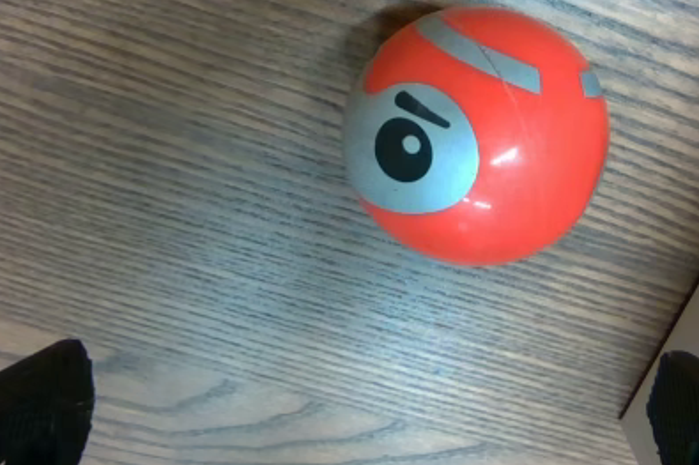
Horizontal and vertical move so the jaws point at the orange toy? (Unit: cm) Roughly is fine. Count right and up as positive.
2, 3
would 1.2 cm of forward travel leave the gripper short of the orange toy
yep
